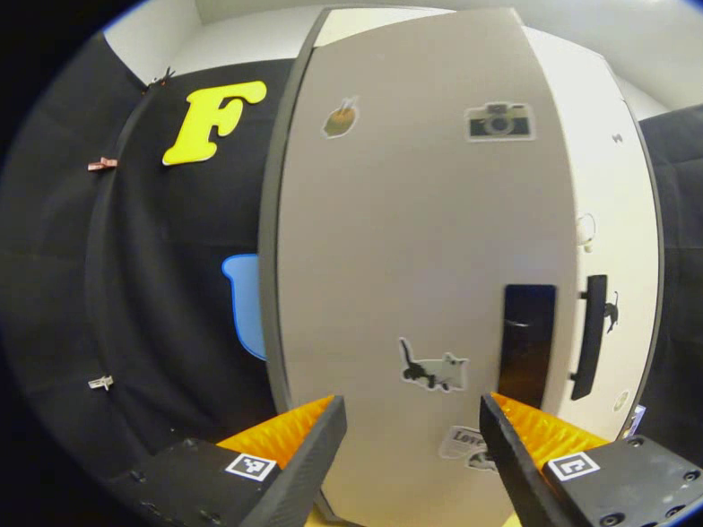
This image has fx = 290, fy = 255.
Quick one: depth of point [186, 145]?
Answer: Approximately 636 millimeters.
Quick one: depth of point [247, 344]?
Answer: Approximately 648 millimeters.
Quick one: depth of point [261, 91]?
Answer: Approximately 668 millimeters.
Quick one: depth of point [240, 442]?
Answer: Approximately 91 millimeters.
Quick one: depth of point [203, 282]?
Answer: Approximately 640 millimeters.
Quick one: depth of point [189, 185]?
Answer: Approximately 640 millimeters.
